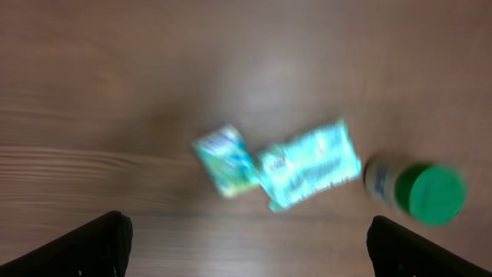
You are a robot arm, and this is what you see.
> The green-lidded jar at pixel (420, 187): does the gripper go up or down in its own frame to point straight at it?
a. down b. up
a.
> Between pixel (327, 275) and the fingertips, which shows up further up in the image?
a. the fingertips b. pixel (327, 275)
a.
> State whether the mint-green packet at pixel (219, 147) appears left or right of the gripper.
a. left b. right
a.
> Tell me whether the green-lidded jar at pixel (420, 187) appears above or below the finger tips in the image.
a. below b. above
b.
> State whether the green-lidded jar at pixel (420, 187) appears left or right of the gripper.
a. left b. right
b.
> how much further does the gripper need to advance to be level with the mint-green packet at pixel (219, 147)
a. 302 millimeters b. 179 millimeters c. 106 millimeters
b.
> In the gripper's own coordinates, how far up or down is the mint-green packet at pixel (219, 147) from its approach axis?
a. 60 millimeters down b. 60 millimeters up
a.
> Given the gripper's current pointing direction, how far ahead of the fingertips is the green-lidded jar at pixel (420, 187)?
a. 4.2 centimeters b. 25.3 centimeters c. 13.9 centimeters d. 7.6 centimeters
c.
